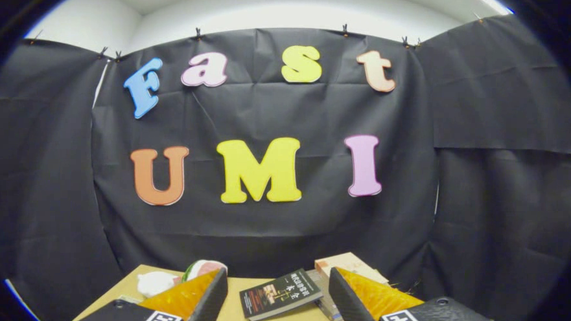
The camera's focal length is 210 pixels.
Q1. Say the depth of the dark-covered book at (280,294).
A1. Roughly 54.7 centimetres

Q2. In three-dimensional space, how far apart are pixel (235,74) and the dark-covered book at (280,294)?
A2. Roughly 106.0 centimetres

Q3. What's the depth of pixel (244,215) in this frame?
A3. Roughly 87.4 centimetres

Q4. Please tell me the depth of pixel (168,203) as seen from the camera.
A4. Roughly 85.8 centimetres

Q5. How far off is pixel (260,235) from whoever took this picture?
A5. Roughly 86.1 centimetres

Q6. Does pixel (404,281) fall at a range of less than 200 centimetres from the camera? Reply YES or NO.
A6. YES

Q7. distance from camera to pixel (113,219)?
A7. Roughly 80.9 centimetres

